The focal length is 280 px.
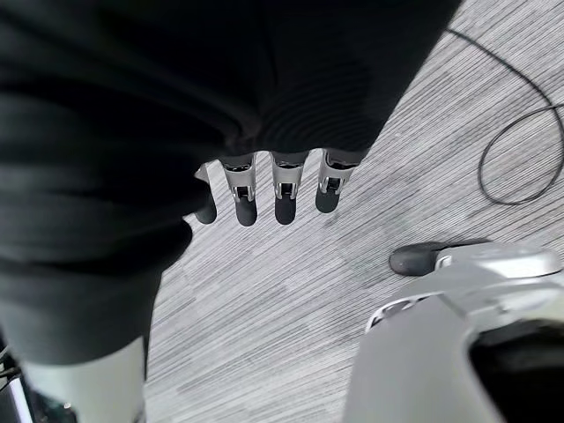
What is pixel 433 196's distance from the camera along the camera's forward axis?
0.562 metres

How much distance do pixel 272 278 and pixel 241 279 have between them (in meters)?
0.109

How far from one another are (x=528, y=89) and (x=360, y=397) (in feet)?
2.033

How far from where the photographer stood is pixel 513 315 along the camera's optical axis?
144 millimetres

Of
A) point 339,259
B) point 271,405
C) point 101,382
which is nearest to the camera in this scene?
point 101,382

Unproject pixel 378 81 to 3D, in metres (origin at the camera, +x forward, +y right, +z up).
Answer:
(0.068, 0.027, 0.035)

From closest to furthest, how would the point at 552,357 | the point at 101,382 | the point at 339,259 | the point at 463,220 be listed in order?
the point at 101,382 → the point at 552,357 → the point at 463,220 → the point at 339,259

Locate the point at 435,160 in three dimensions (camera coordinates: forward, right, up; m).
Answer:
(0.553, 0.331, 0.128)

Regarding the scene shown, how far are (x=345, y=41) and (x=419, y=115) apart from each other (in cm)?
60.3

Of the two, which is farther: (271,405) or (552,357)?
(271,405)

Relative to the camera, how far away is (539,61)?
479 millimetres

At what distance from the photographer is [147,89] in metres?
0.051

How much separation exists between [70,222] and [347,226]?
634 mm

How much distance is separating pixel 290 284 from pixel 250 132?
2.283ft

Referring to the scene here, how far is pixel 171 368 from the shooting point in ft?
3.497

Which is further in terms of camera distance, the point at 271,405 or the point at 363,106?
the point at 271,405

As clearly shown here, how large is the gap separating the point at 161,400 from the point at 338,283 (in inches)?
37.41

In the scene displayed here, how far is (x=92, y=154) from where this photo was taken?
4.8 cm

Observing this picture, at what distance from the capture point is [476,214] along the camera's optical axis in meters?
0.537

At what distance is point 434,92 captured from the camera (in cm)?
54.2

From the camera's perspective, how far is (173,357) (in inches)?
41.36

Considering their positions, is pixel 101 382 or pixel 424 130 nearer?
pixel 101 382

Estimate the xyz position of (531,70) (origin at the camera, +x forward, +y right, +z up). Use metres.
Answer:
(0.485, 0.467, 0.276)
